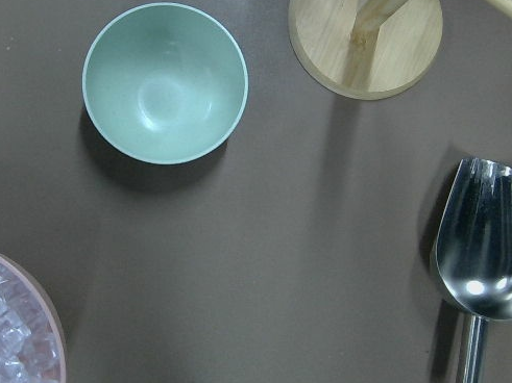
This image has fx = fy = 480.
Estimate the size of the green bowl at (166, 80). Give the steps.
Physical size ≈ 13.4 cm
Opposite edges: (82, 83), (247, 83)
Size in the image = 247 − 82 = 165 px
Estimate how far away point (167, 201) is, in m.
0.438
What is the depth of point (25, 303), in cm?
36.0
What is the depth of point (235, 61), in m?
0.404
